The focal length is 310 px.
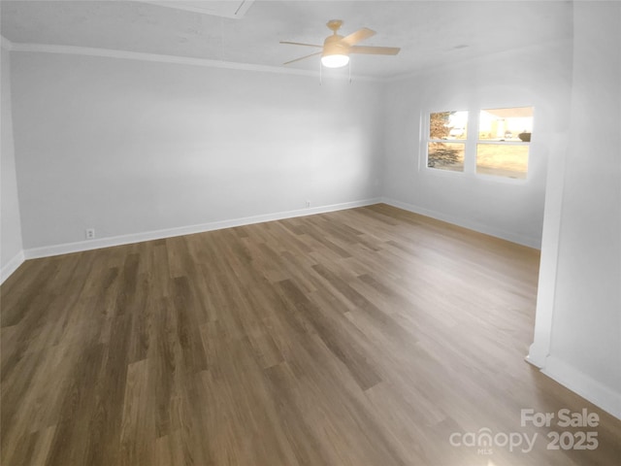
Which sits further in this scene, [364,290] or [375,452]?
[364,290]

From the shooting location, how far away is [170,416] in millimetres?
1723

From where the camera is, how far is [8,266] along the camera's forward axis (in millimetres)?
3602

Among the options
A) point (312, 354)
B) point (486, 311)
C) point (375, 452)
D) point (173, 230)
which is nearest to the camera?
point (375, 452)

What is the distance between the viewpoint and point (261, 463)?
1.45 meters

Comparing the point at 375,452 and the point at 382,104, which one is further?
the point at 382,104

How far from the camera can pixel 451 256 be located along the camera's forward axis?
397 centimetres

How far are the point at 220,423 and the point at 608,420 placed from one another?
6.74 ft

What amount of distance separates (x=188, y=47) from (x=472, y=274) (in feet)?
14.6

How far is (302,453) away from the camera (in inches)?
58.8

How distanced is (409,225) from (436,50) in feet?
8.51

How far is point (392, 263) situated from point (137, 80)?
4285 mm

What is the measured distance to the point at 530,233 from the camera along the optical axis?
428cm

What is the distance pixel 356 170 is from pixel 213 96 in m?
3.12

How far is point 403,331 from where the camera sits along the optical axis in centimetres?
246

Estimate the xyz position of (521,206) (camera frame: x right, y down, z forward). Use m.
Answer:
(2.96, -0.37, 4.37)

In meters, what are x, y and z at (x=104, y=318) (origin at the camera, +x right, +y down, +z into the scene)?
(-1.80, 0.75, 2.72)

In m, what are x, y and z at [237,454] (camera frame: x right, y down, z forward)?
(-0.35, 1.06, 1.50)

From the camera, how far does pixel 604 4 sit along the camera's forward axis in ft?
5.06

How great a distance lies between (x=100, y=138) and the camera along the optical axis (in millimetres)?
4305

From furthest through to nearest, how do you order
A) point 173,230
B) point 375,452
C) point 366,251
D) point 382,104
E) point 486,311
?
point 382,104
point 173,230
point 366,251
point 486,311
point 375,452

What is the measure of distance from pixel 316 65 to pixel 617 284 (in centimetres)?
484

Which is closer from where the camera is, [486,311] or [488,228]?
[486,311]
